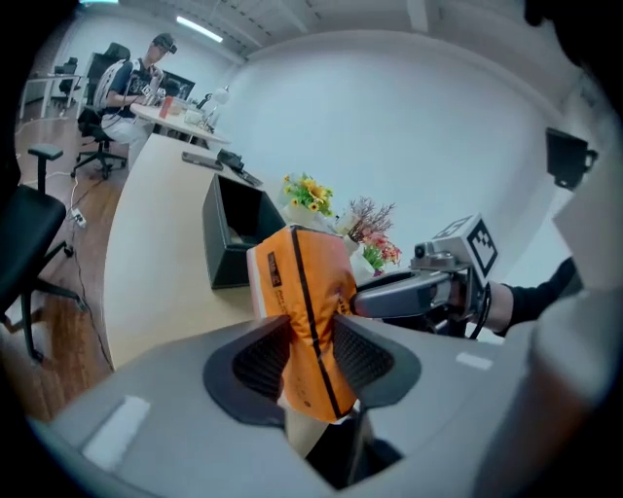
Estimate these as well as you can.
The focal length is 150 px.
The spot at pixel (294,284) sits 11.3 cm from the camera.
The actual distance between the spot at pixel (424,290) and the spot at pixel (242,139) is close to 256.4 cm.
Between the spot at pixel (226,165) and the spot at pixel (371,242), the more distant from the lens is the spot at pixel (226,165).
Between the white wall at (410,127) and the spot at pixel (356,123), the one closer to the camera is the white wall at (410,127).
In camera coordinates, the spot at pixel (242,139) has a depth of 177.1 cm.
